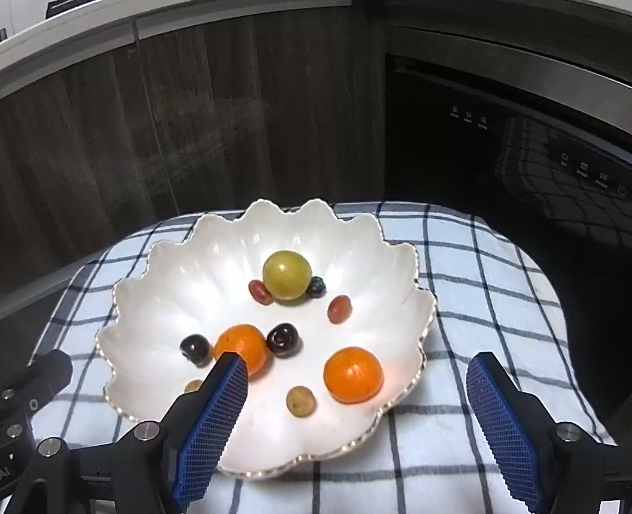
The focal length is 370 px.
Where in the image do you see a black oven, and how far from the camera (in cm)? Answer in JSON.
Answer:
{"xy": [562, 177], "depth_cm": 36.8}

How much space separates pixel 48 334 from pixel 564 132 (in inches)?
25.65

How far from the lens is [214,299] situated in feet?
1.23

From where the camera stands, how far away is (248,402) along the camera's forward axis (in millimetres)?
284

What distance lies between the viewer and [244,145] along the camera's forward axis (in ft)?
1.96

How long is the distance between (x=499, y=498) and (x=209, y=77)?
0.61m

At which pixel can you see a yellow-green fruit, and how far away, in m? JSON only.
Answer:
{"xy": [285, 275], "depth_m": 0.343}

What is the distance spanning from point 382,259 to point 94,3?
496 millimetres

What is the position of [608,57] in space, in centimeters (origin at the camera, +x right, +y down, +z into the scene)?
(29.1, -20.8, 24.7)

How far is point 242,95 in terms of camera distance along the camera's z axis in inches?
21.47

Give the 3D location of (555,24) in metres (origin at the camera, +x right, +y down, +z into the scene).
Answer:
(0.256, -0.260, 0.283)

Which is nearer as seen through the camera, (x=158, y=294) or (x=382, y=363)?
(x=382, y=363)

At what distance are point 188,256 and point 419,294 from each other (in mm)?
237

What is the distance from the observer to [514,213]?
0.47 metres

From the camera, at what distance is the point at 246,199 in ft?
2.16

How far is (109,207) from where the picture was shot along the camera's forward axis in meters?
0.53

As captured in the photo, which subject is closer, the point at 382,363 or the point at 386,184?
the point at 382,363

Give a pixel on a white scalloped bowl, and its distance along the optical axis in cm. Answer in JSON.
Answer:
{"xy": [161, 296], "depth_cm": 34.8}

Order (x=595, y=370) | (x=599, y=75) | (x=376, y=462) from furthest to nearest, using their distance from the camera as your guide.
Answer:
1. (x=595, y=370)
2. (x=599, y=75)
3. (x=376, y=462)

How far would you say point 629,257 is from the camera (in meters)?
0.31
